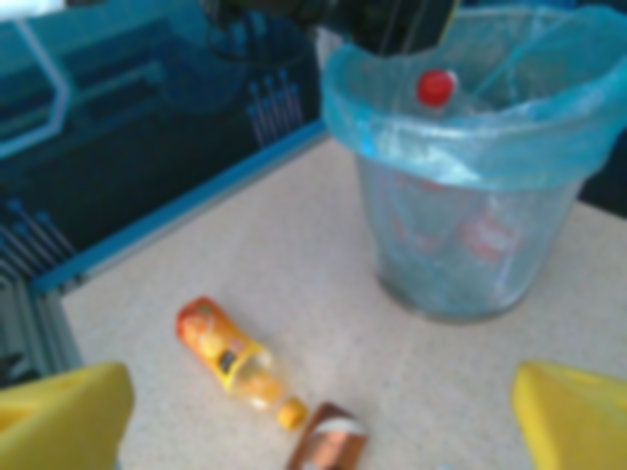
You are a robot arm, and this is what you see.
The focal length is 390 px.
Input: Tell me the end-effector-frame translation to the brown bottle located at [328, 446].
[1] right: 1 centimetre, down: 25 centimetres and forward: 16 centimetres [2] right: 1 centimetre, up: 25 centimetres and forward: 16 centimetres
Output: 1
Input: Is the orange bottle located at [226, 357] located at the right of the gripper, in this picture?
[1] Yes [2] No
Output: 2
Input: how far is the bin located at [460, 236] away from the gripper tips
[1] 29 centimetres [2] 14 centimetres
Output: 1
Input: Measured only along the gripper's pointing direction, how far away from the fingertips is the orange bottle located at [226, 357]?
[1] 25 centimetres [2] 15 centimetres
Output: 1
